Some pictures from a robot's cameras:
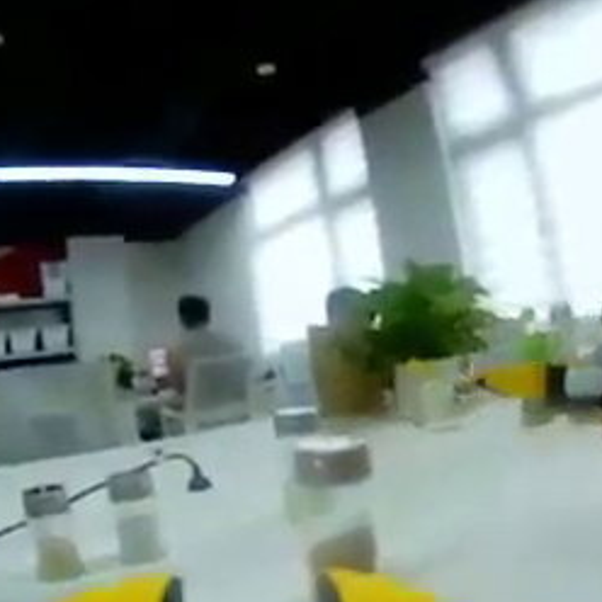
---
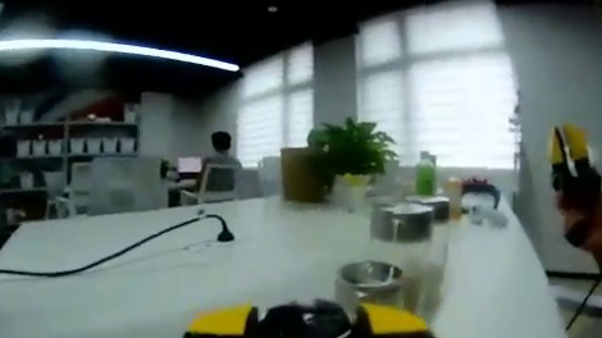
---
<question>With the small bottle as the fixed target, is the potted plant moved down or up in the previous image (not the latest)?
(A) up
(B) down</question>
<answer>(B) down</answer>
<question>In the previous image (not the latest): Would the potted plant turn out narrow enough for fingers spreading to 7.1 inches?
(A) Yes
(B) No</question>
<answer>(B) No</answer>
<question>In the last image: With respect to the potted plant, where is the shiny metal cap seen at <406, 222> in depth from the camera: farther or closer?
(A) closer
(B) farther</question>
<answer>(A) closer</answer>
